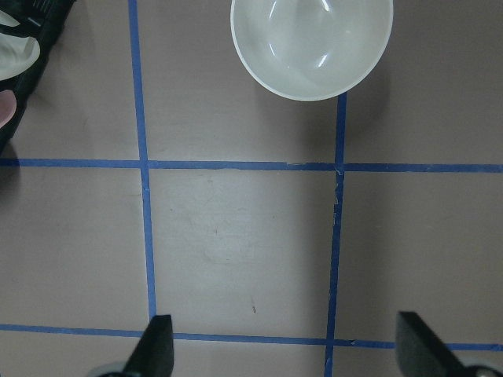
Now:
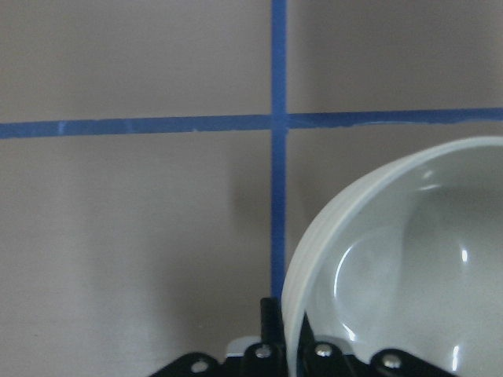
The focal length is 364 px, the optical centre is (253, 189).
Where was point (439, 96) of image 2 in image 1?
out of view
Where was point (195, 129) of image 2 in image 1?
out of view
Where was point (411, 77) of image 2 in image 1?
out of view
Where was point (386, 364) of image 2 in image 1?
on the gripper
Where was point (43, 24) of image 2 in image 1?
out of view
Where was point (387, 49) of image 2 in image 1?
out of view
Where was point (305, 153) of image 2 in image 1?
out of view
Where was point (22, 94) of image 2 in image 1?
out of view
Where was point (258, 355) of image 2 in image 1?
on the gripper
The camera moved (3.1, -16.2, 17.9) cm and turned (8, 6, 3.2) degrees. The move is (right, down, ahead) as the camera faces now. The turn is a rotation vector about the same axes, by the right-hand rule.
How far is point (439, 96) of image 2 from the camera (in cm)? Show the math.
Same point in image 1: out of view, so can't triangulate
Estimated depth ~ 24.8 cm
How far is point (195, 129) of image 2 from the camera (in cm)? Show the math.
Same point in image 1: out of view, so can't triangulate
Estimated depth ~ 23.9 cm
